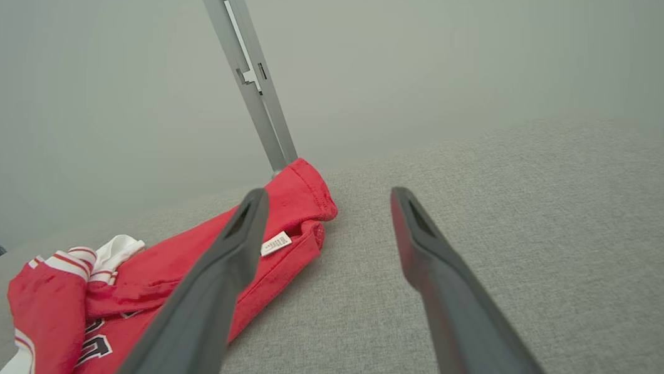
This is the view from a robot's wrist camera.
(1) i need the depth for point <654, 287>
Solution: 19.8 cm
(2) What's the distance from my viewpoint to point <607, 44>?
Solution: 63.2 cm
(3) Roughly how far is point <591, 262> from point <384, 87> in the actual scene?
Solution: 53.7 cm
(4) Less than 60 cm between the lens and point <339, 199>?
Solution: yes
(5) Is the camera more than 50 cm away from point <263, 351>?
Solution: no
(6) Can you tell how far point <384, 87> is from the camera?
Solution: 68.2 cm
